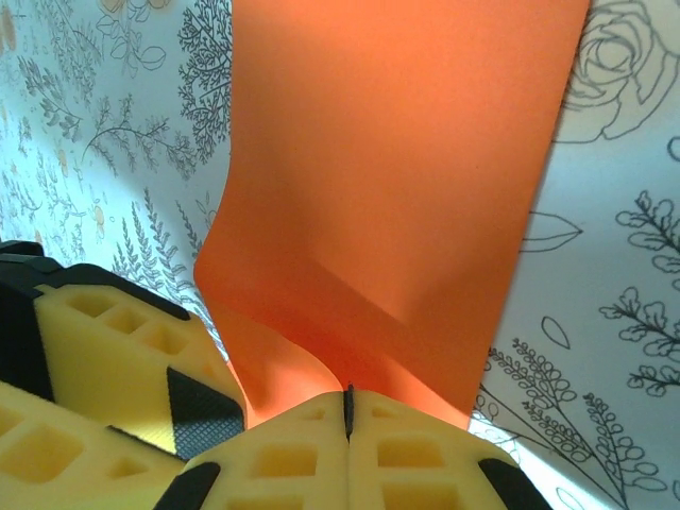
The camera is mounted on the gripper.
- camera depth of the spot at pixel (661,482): 2.9 inches
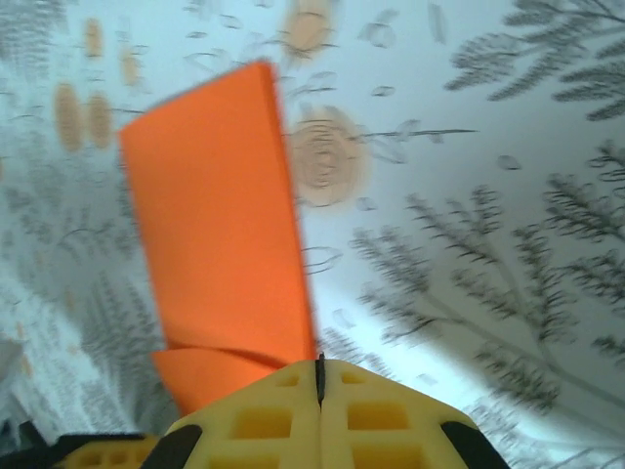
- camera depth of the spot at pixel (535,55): 3.0 inches
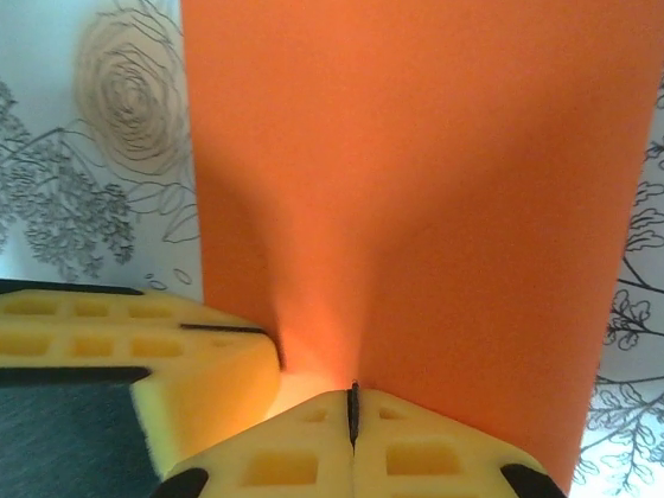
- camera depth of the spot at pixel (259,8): 3.6 inches
